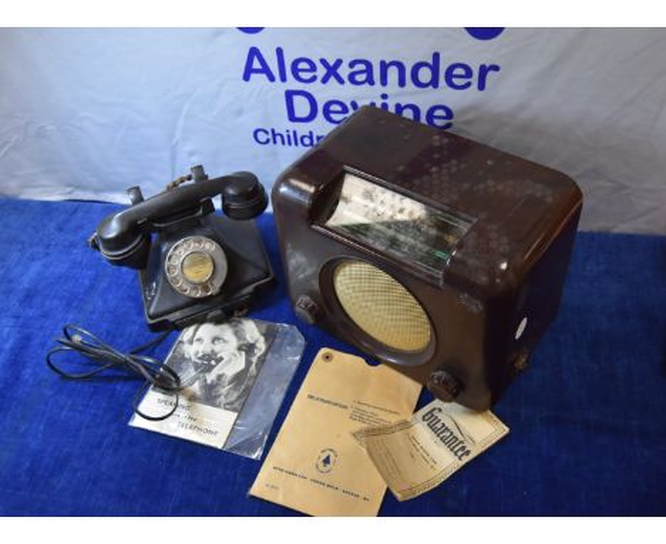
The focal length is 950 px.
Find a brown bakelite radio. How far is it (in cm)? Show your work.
Location: (427, 249)
Edge pixels: (285, 173), (550, 321)
Apparent size = √((550 − 285)² + (321 − 173)²) = 304 px
True size ≈ 30.5 cm
Depth = focal length × true size / apparent size = 950 × 30.5 / 304 = 95.3 cm
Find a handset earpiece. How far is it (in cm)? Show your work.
Location: (244, 197)
Edge pixels: (236, 173), (249, 218)
Apparent size = √((249 − 236)² + (218 − 173)²) = 47 px
True size ≈ 5.4 cm
Depth = focal length × true size / apparent size = 950 × 5.4 / 47 = 109.1 cm
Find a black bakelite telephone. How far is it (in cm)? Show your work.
Location: (191, 248)
Edge pixels: (110, 262), (259, 237)
Apparent size = √((259 − 110)² + (262 − 237)²) = 151 px
True size ≈ 17.9 cm
Depth = focal length × true size / apparent size = 950 × 17.9 / 151 = 112.6 cm
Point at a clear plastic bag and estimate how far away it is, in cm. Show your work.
Location: (226, 385)
Edge pixels: (157, 432), (298, 331)
Apparent size = √((298 − 157)² + (432 − 331)²) = 173 px
True size ≈ 20.0 cm
Depth = focal length × true size / apparent size = 950 × 20.0 / 173 = 109.8 cm
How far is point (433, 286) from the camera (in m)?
0.909
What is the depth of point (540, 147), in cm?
113.4
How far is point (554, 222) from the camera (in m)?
0.908
